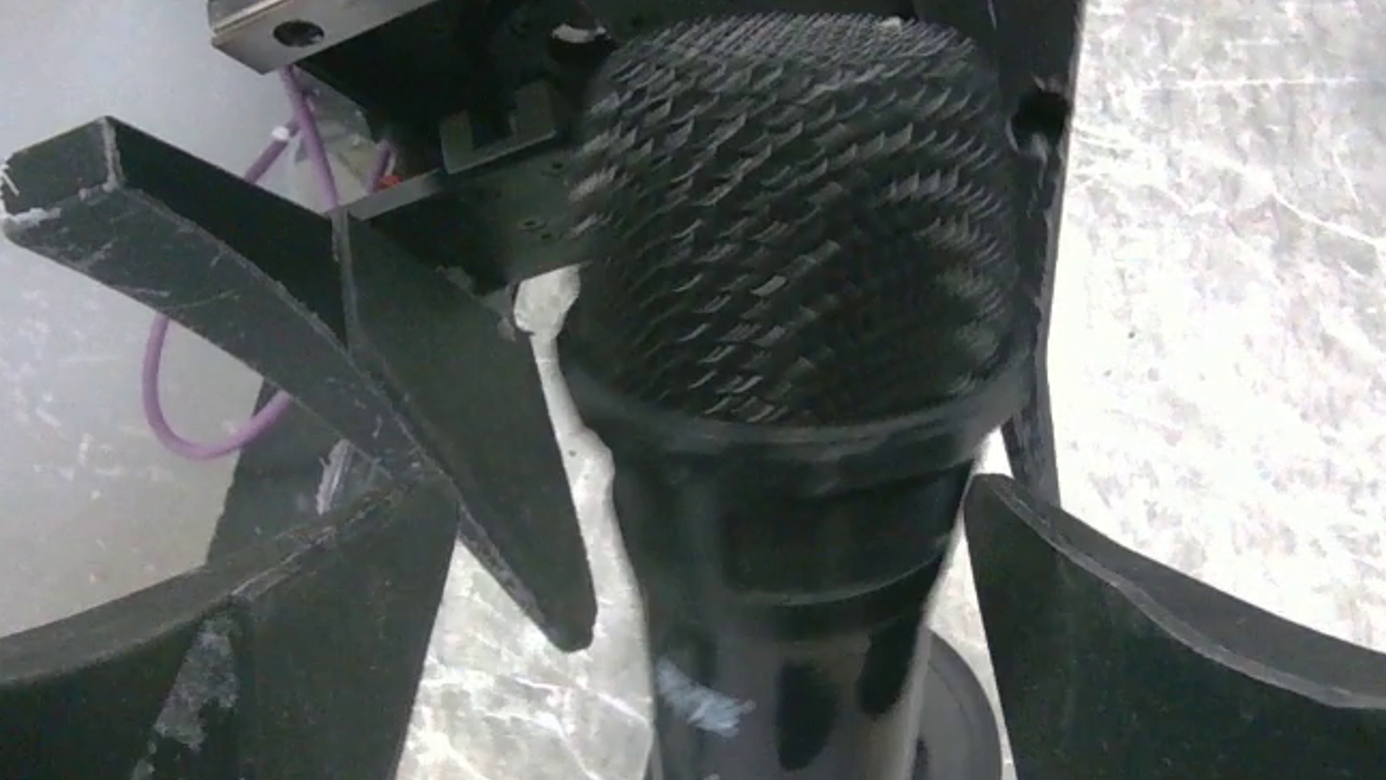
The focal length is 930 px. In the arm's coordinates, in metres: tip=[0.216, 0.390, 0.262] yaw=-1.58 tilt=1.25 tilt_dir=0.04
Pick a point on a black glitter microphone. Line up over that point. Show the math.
Black glitter microphone: at (793, 371)
Where the gripper would land: (702, 494)
Gap right in the picture: about 0.021 m
Gap up in the picture: about -0.001 m
Picture right, in the arm's axes = (cos(yaw), sin(yaw)) = (cos(-1.58), sin(-1.58)) = (-0.009, -1.000)
Picture up, in the arm's axes = (-sin(yaw), cos(yaw)) = (1.000, -0.009)
Move = gap right * picture right + gap up * picture up = 0.021 * (-0.009, -1.000) + (-0.001) * (1.000, -0.009) = (-0.001, -0.021) m
Target = tip + move = (0.216, 0.390) + (-0.001, -0.021) = (0.215, 0.369) m
Length of the move = sqrt((-0.001)^2 + (-0.021)^2) = 0.021 m
Already lined up (within 0.02 m)? 0.021 >= 0.02, so no
